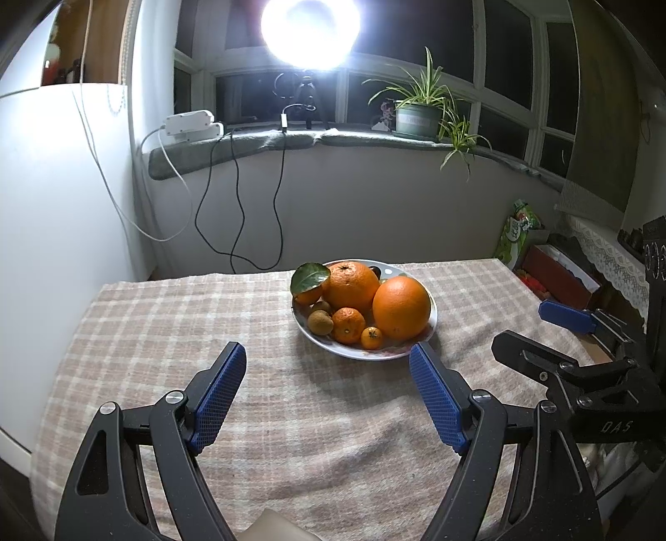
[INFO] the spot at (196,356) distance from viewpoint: 26.4cm
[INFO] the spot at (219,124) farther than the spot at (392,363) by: 25.1cm
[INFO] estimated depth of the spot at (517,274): 76.5cm
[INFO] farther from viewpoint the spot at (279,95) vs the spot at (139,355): the spot at (279,95)
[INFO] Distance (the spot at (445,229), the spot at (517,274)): 34.9cm
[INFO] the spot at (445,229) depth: 77.6cm
